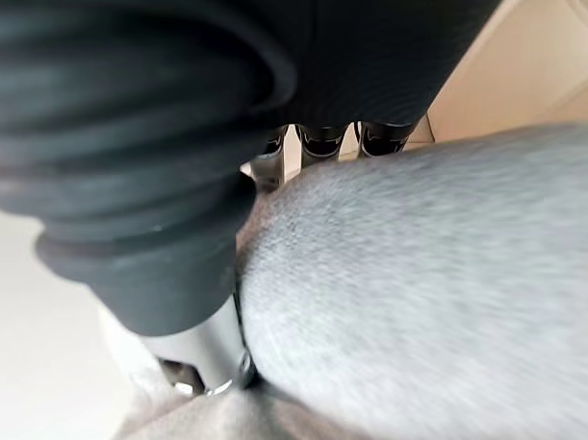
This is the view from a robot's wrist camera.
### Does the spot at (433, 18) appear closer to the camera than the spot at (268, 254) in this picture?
yes

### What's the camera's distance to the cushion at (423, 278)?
about 65 mm

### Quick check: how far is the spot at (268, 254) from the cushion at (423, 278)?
about 40 mm

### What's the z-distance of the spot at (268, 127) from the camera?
about 64 mm

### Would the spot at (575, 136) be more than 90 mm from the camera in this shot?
no

